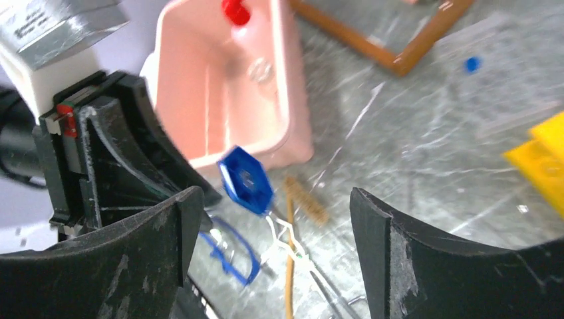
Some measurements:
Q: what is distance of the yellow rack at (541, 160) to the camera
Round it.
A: That's 31 cm.
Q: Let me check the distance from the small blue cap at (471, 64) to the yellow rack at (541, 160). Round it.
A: Around 13 cm, point to point.
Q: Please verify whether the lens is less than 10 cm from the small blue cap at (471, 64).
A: No
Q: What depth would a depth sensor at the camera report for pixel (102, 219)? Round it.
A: The depth is 19 cm.
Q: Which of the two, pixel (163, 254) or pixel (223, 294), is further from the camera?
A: I think pixel (223, 294).
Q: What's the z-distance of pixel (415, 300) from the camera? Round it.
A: Close to 7 cm.
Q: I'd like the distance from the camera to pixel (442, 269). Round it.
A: I'd say 6 cm.
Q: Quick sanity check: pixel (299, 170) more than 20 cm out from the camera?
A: Yes
